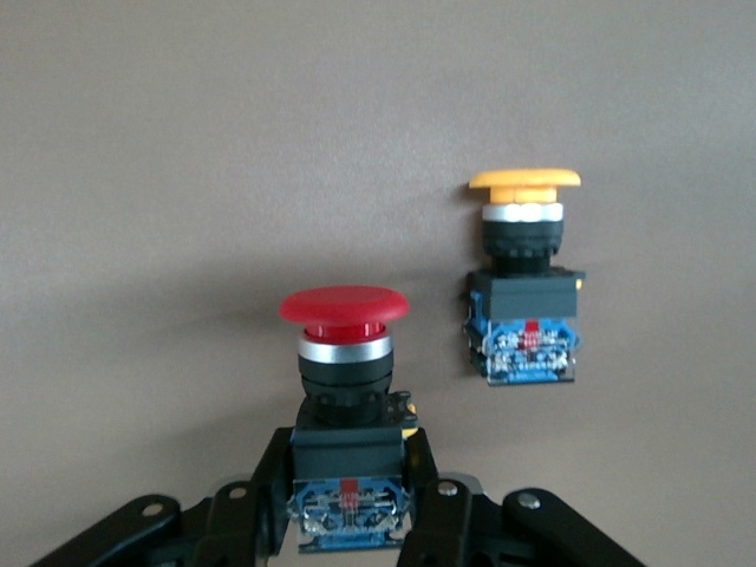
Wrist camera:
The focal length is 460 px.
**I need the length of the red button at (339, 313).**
Around 3.5 centimetres.

